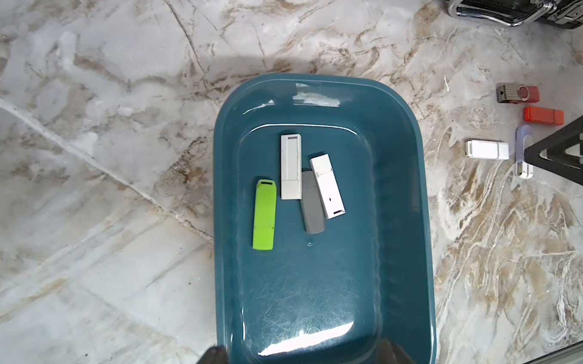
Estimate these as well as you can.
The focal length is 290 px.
When the spot at pixel <289, 152> and the spot at pixel <381, 54> are compared by distance to the camera, the closer is the spot at pixel <289, 152>.
Of the spot at pixel <455, 355> and the spot at pixel <180, 330>, the one sitting further away is the spot at pixel <455, 355>.
Along the camera's viewing axis, the spot at pixel <191, 342> is 242 millimeters out.
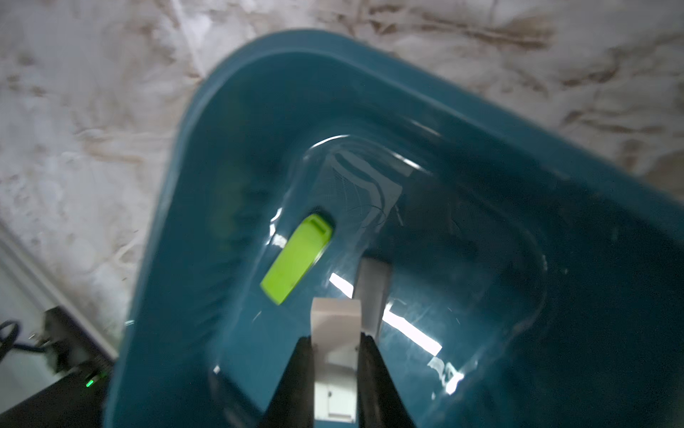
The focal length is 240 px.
When the spot at pixel <480, 29> and the spot at pixel <288, 269> are compared by distance to the camera, the closer is the spot at pixel <480, 29>.
Of the spot at pixel <209, 34> and the spot at pixel <131, 250>, the one sitting further away is the spot at pixel <131, 250>.
Along the camera's viewing axis, the spot at pixel <304, 409> is 69 millimeters out.
